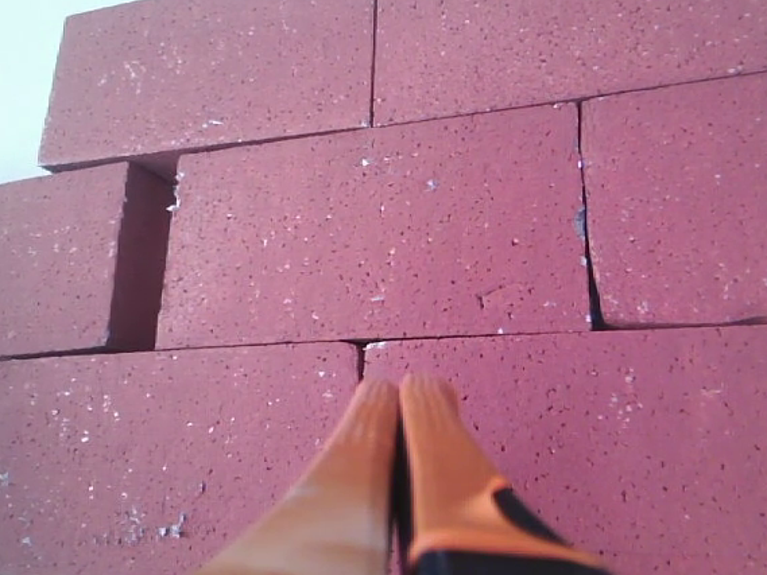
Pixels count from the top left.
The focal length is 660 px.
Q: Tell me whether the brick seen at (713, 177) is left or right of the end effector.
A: Right.
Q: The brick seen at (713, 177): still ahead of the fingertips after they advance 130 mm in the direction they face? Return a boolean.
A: True
